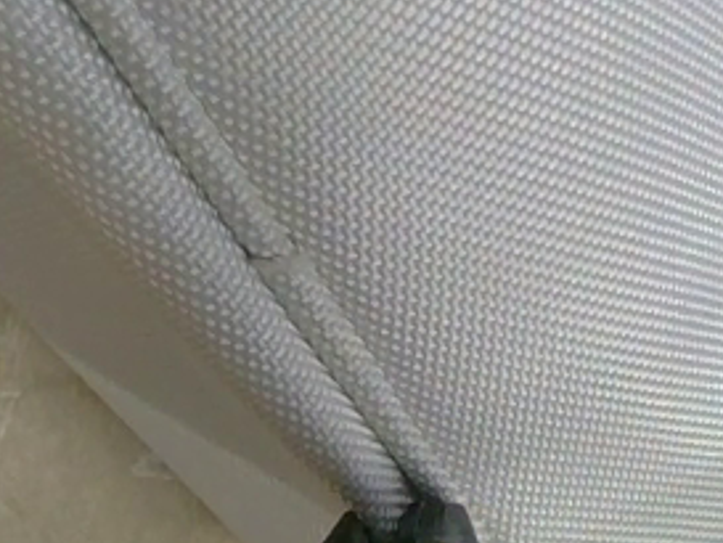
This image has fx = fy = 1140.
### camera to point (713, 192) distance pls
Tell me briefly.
Point (713, 192) appears at a camera distance of 0.153 m.

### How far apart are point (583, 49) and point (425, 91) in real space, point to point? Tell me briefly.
Point (583, 49) and point (425, 91) are 0.024 m apart.

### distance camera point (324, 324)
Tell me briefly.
Looking through the camera, point (324, 324) is about 0.125 m away.

